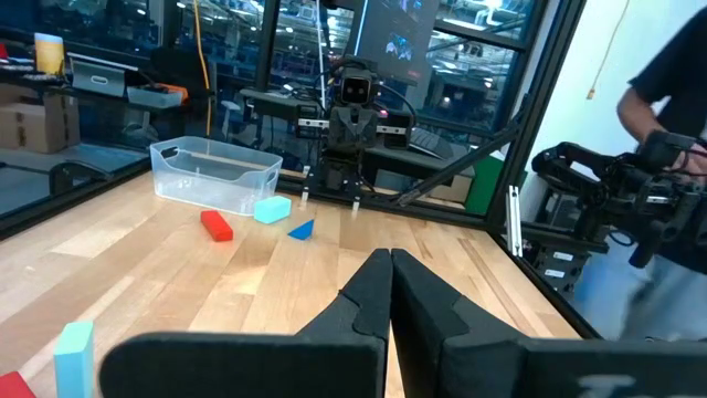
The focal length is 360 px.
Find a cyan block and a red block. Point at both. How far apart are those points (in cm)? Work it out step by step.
Cyan block: pixel (273, 208), depth ≈ 59.9 cm
Red block: pixel (214, 222), depth ≈ 53.2 cm
Gap across the image ≈ 7.5 cm
Depth gap = 59.9 - 53.2 = 6.7 cm
Straight-line distance = √(gap across the image² + depth gap²) = √(7.5² + 6.7²) = 10.1 cm
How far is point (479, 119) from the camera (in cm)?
352.5
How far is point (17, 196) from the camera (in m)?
2.248
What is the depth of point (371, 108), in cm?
59.1
